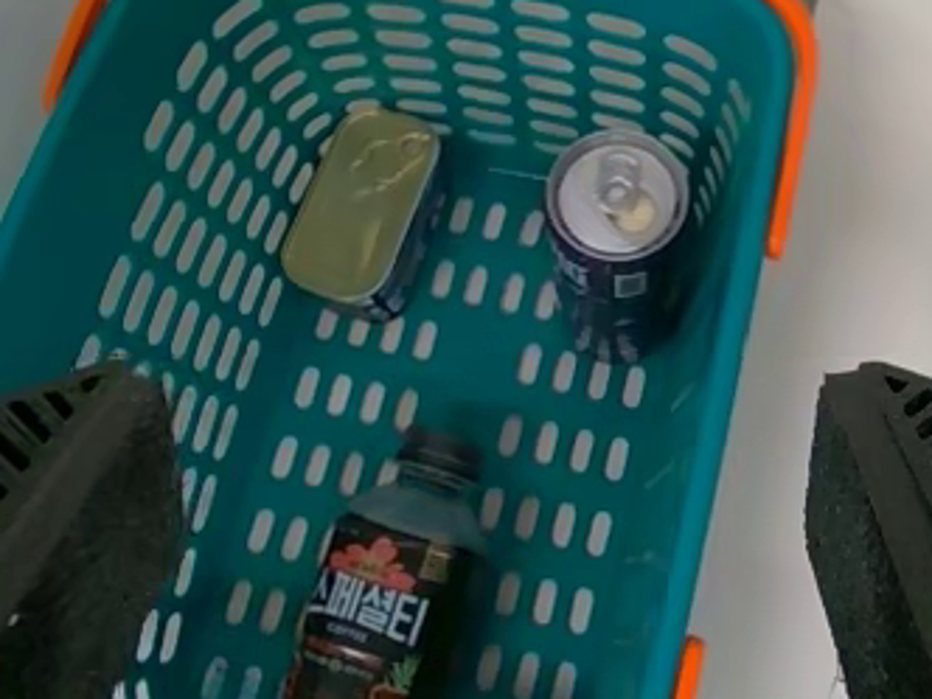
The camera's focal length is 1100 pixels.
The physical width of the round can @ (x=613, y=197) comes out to five centimetres.
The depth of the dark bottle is forty-five centimetres.
